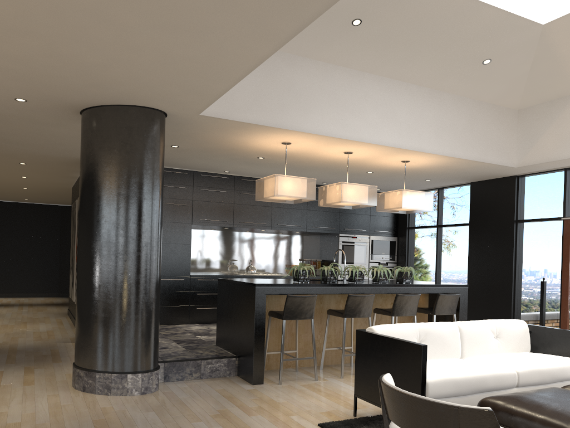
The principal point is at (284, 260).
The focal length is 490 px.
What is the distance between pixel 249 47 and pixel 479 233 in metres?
6.09

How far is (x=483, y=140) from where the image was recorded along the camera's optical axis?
22.0 feet

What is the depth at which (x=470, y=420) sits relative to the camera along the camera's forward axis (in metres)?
2.30

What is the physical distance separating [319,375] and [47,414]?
287cm

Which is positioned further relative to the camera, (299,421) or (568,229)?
(568,229)

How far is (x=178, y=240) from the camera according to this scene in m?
7.91

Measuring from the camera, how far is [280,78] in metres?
5.26

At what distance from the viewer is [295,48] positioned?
206 inches

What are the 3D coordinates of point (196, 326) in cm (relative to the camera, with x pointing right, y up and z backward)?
(-141, -104, -778)

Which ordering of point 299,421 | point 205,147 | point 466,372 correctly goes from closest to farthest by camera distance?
1. point 466,372
2. point 299,421
3. point 205,147

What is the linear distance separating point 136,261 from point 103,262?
0.32 meters

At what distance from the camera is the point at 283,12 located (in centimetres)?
280

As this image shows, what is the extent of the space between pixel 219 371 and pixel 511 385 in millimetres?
2970

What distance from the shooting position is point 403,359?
368 centimetres

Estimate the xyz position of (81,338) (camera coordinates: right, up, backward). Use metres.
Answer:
(-1.97, -0.75, -4.76)

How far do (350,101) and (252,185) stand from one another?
10.3 feet

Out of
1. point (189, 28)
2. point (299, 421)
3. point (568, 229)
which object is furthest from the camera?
point (568, 229)

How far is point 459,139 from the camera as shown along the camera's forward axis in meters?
6.49

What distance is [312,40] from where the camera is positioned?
5152 millimetres

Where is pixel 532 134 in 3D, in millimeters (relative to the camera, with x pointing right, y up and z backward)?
(3416, 1745, -6784)

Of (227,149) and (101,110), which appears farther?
(227,149)

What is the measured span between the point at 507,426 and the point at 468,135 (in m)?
4.53
